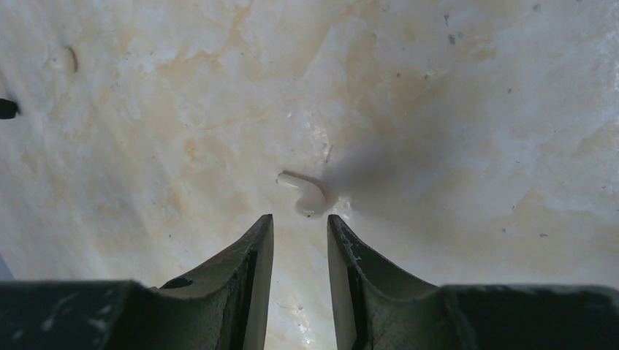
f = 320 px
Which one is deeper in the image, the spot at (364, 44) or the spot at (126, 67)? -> It would be the spot at (126, 67).
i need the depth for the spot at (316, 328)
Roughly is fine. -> It's about 201 mm away.
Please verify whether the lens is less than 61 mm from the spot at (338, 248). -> no
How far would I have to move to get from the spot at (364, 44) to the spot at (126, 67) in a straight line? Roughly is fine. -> Close to 162 mm.
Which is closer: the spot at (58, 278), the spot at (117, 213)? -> The spot at (117, 213) is nearer the lens.
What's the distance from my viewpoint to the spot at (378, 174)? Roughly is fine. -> Around 144 mm.
